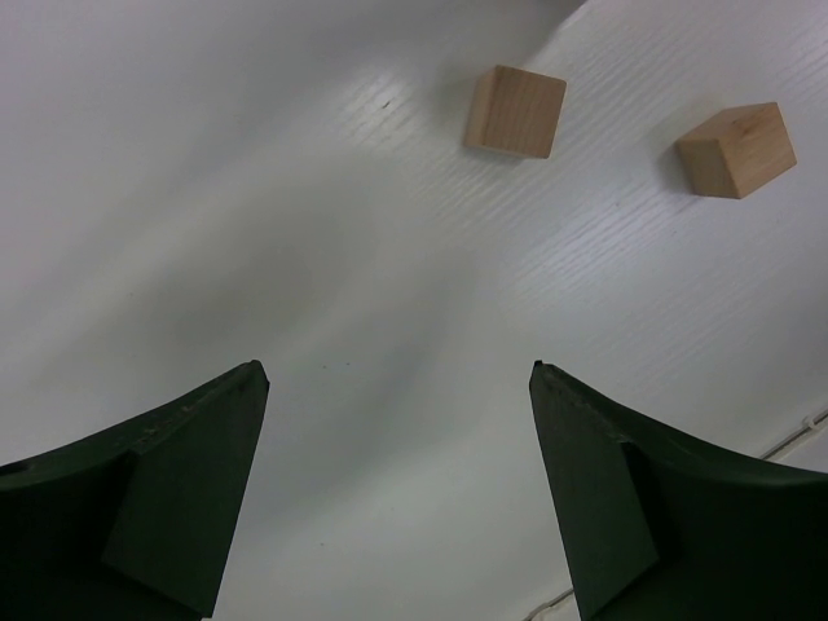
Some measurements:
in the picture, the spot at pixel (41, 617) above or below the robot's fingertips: below
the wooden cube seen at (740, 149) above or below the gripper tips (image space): above
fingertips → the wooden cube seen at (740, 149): 178mm
